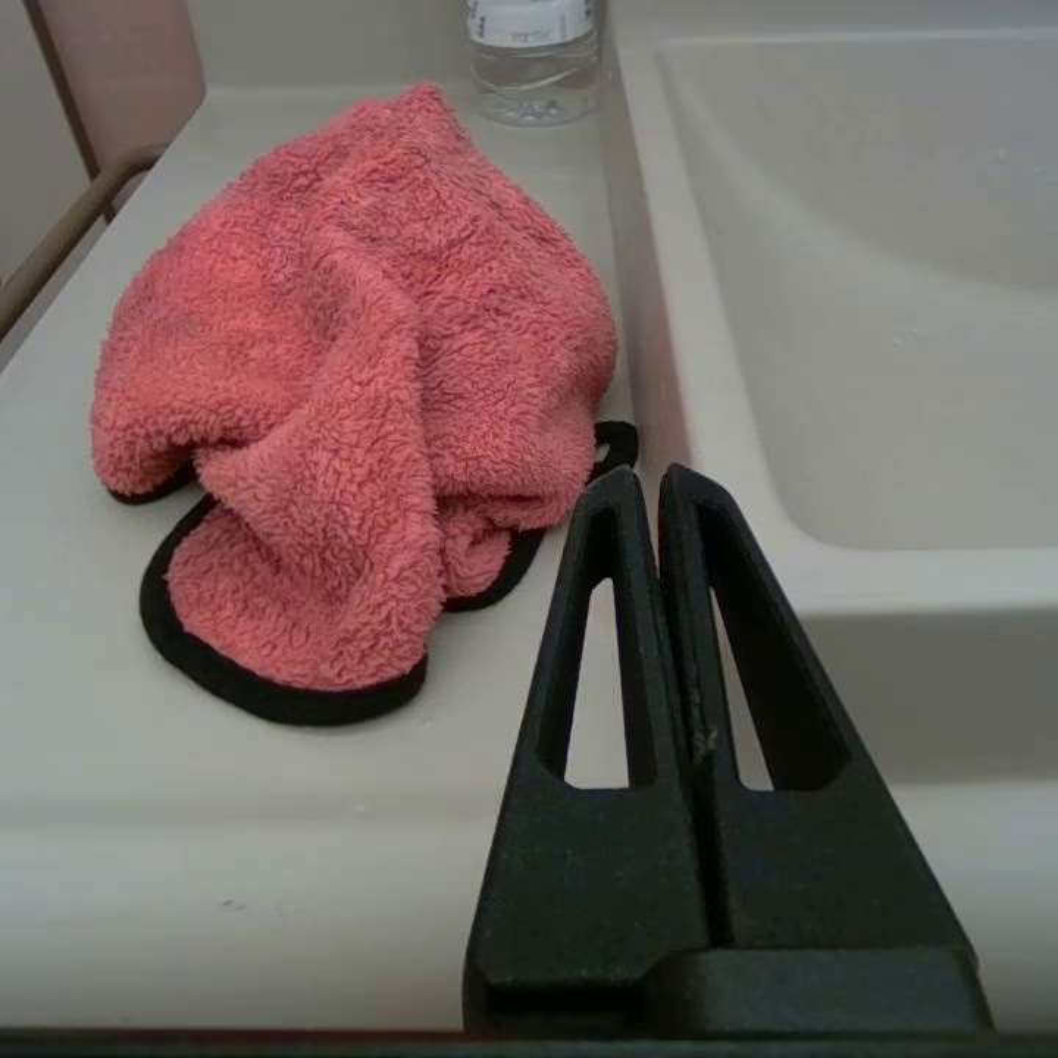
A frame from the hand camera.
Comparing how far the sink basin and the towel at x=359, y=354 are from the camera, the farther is the sink basin.
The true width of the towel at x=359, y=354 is 5.9 in.
